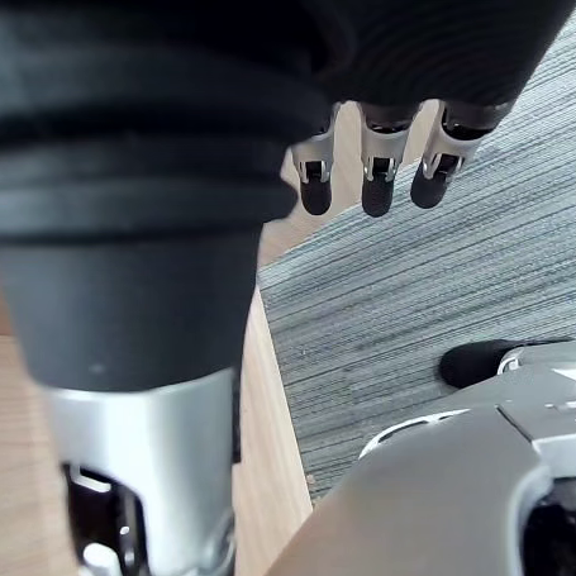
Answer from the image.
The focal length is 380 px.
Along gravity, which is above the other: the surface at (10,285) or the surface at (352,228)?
It's the surface at (10,285).
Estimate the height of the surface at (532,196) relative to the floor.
Its height is 0 mm.
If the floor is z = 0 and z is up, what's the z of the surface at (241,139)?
It's 586 mm up.
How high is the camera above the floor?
The camera is at 627 mm.
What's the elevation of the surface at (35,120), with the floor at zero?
It's 602 mm up.
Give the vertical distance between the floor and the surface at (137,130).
Its height is 596 mm.
